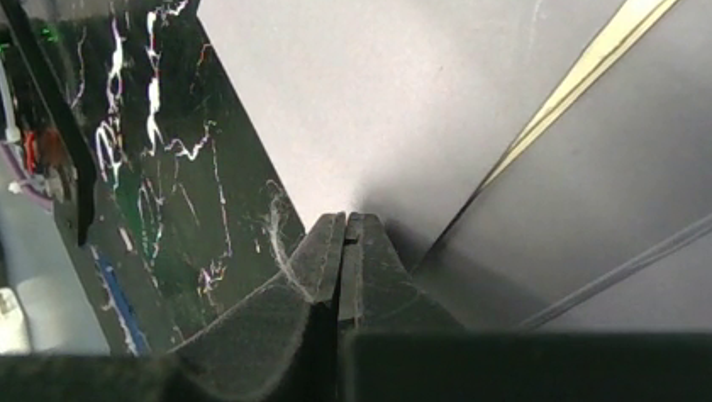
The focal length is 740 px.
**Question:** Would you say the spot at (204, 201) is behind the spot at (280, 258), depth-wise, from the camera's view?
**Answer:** Yes.

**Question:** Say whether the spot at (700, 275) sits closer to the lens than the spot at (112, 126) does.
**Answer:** Yes.

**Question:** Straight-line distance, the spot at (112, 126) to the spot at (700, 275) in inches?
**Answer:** 10

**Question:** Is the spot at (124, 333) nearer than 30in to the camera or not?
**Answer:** Yes.

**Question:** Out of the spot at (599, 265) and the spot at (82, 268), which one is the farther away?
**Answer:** spot at (82, 268)

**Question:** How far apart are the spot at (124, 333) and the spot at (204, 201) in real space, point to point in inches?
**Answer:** 6

